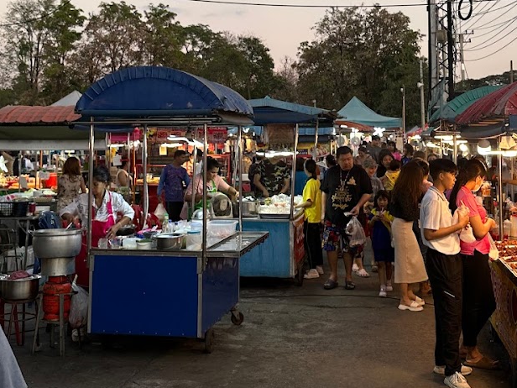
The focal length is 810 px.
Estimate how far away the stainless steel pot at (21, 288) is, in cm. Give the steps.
Edge pixels: (0, 290), (39, 288)
True span ≈ 38.5 cm
Span in the image = √((39 − 0)² + (290 − 288)²) = 39 px
Depth = focal length × true span ÷ span in the image = 810 × 38.5 ÷ 39 = 799.6 cm
